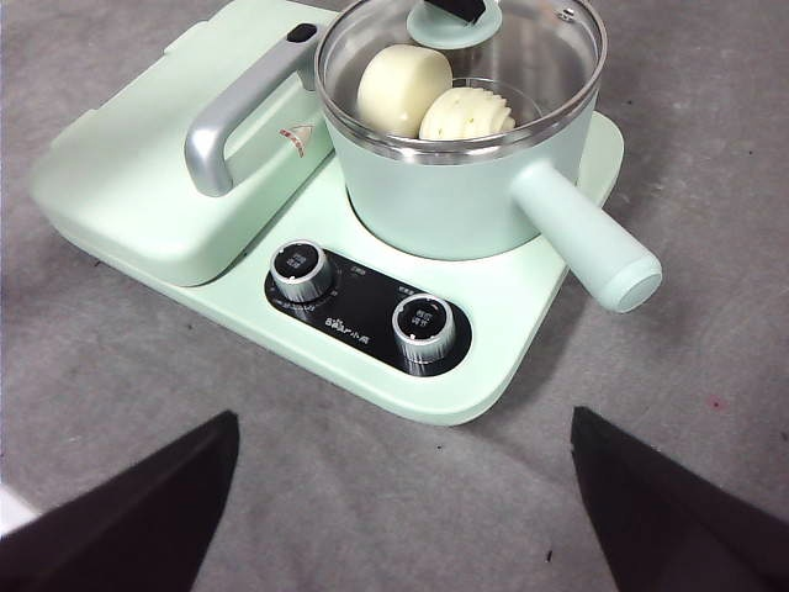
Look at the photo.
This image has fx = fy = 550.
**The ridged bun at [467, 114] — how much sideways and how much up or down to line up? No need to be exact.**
The offset is 34 millimetres right and 54 millimetres up.

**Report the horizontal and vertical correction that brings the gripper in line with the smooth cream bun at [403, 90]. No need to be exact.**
Move the gripper 1 millimetre left and 66 millimetres up.

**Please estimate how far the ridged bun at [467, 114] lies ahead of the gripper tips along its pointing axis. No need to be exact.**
217 millimetres along the approach axis.

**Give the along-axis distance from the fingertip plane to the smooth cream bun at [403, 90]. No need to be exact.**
I'd say 237 millimetres.

